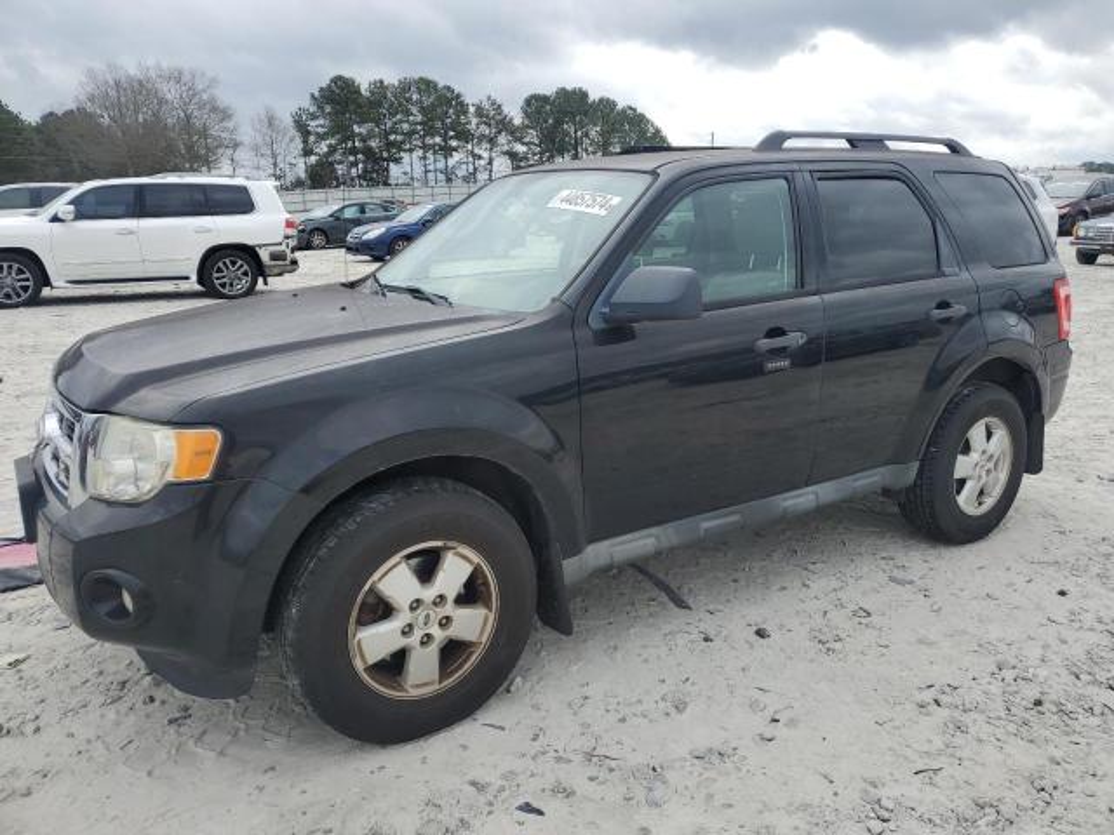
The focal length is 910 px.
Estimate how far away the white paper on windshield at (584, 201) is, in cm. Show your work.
Edge pixels: (553, 197), (615, 207)
Actual span ≈ 23.0 cm
Span in pixels = sqrt((615 - 553)^2 + (207 - 197)^2) = 63 px
Depth = focal length * actual span / span in pixels = 910 * 23.0 / 63 = 332.2 cm
